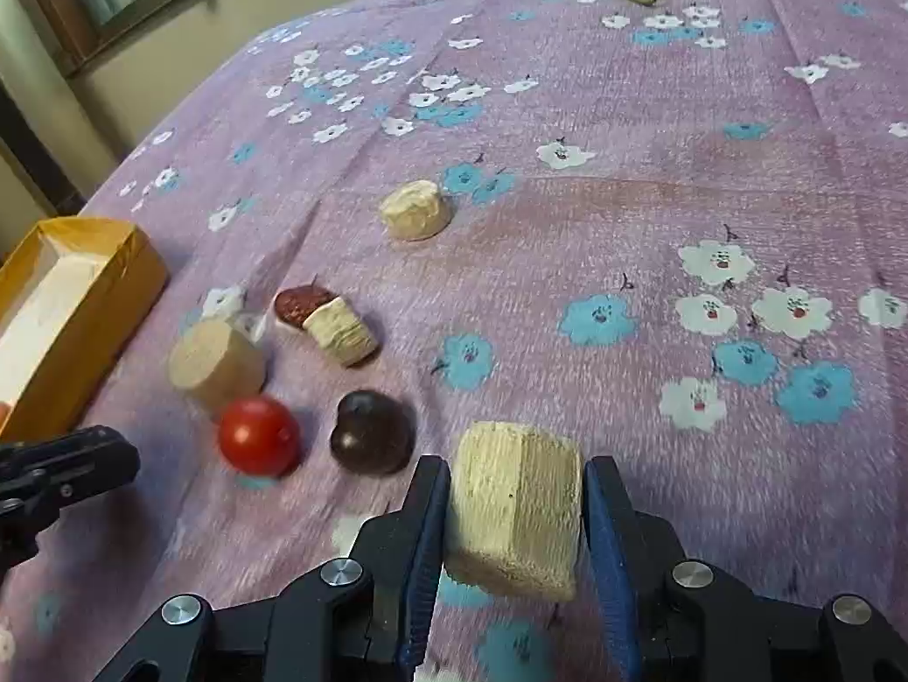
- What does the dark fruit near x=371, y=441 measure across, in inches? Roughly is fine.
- 1 in
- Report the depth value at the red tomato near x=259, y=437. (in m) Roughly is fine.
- 0.16 m
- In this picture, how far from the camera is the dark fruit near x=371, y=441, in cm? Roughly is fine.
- 16 cm
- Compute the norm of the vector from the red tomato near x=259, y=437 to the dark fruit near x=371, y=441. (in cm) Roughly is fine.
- 4 cm
